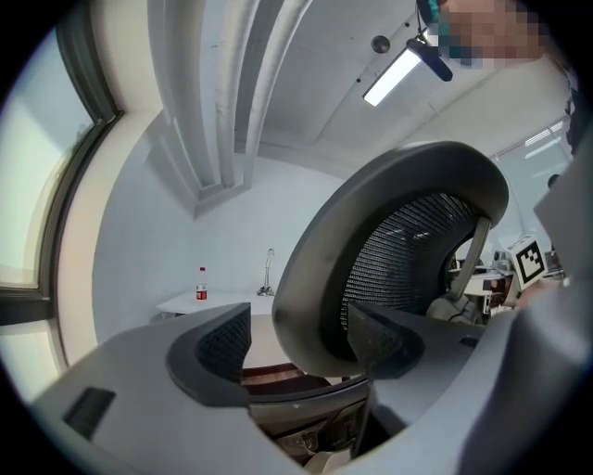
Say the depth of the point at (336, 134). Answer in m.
2.20 m
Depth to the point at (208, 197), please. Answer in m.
1.31 m
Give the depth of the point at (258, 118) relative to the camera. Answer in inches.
28 in
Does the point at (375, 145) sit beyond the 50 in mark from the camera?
Yes
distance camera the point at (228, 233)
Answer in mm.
1302 mm
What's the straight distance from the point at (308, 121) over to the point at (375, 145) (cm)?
152 cm
